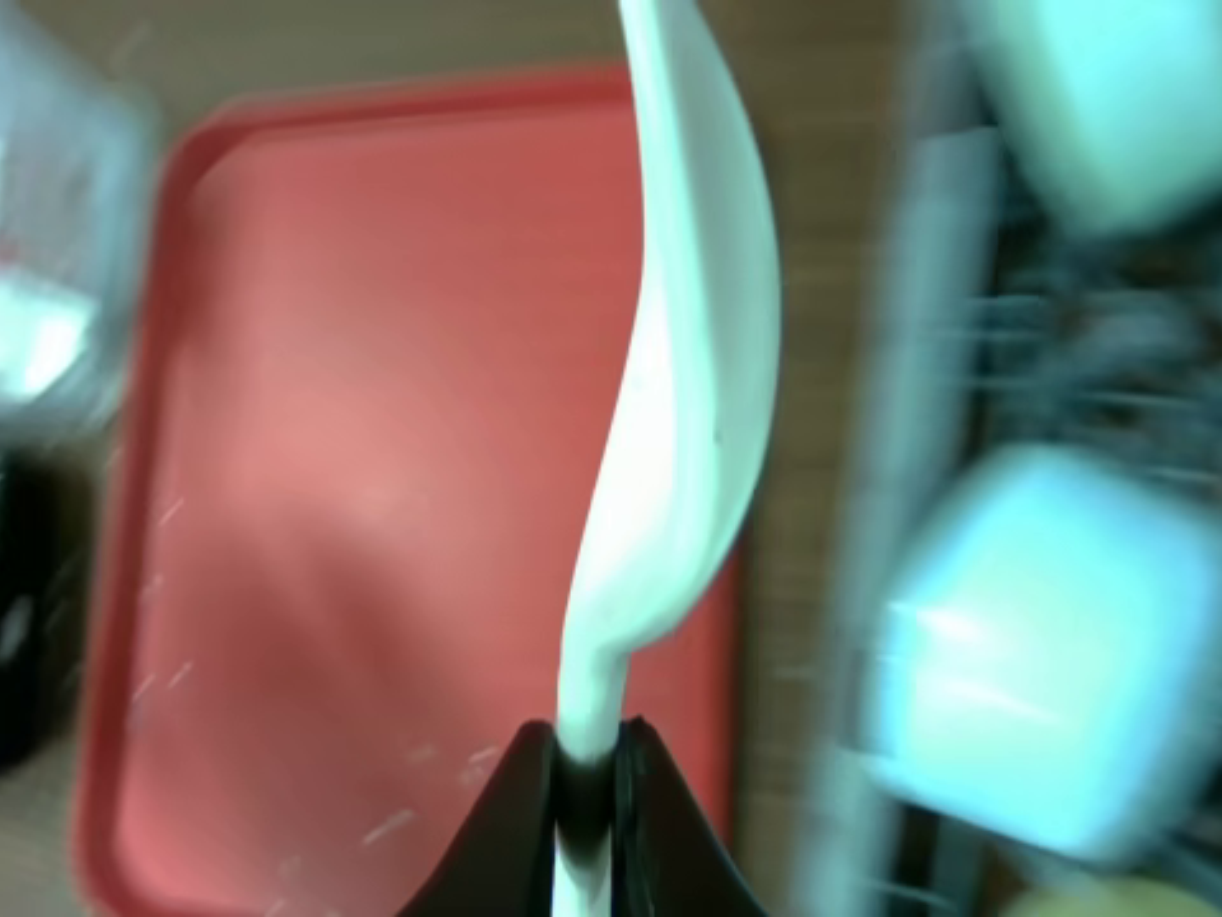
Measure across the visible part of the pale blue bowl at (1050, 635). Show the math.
Actual span ≈ 9.9 cm
Edge pixels: (997, 830), (1126, 479)
Span in pixels = √((1126 − 997)² + (830 − 479)²) = 374 px
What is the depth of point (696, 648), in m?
0.339
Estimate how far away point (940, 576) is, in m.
0.214
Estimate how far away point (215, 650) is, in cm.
39.5
